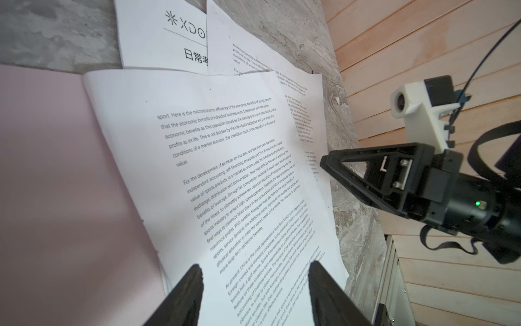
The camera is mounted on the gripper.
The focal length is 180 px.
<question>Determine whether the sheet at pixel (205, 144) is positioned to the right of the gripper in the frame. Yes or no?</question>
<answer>no</answer>
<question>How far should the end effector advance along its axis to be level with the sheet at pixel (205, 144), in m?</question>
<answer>0.084 m</answer>
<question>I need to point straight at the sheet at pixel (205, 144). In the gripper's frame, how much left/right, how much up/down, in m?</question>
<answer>0.040 m left, 0.036 m up</answer>
